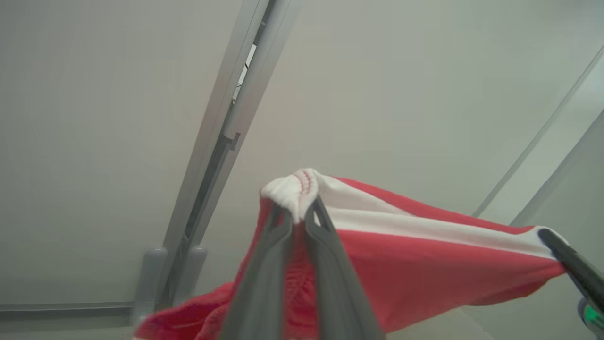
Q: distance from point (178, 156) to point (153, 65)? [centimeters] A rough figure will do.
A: 13 cm.
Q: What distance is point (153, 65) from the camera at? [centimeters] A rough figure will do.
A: 27 cm.
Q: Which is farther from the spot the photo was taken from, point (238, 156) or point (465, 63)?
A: Point (465, 63).
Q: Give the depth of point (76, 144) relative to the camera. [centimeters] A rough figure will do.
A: 28 cm.
